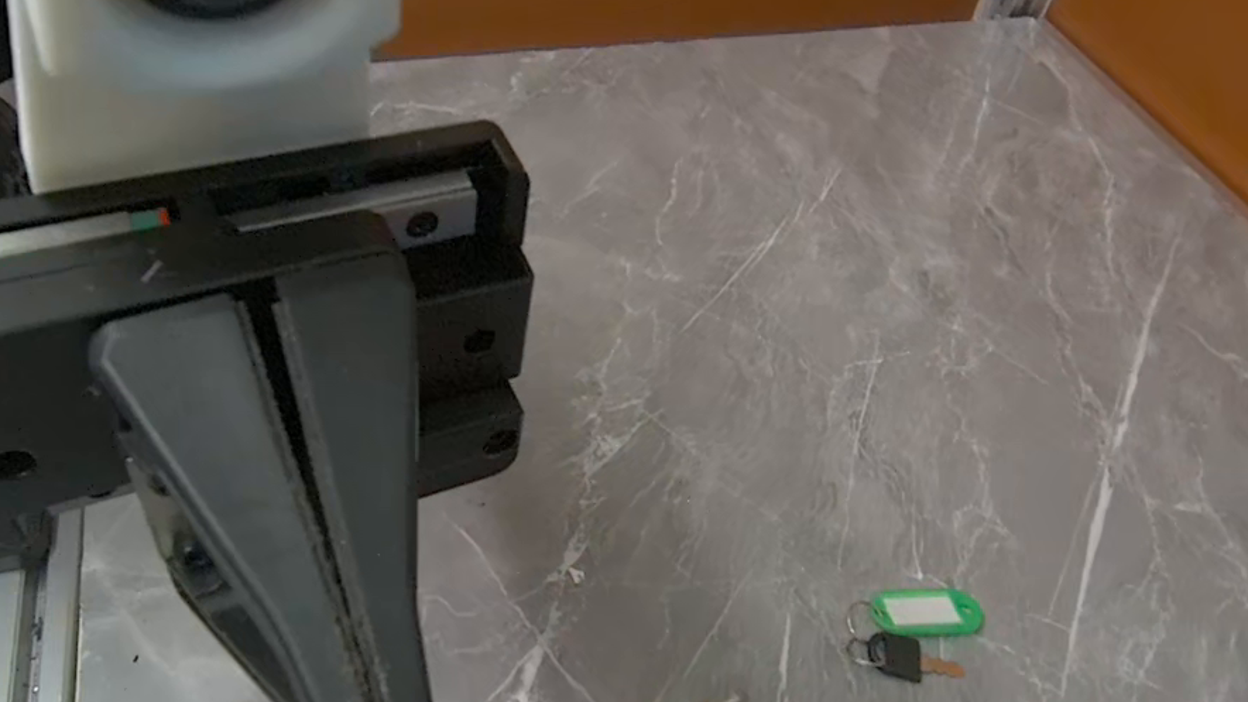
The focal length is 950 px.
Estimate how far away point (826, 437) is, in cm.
47.1
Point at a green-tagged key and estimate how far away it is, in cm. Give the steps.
Pixel: (924, 612)
Opposite edges: (873, 612), (981, 612)
Size in the image = 981 - 873 = 108 px
True size: about 4.8 cm
Depth = focal length * true size / size in the image = 950 * 4.8 / 108 = 42.2 cm
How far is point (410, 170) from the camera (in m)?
0.17
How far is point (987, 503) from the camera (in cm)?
45.4
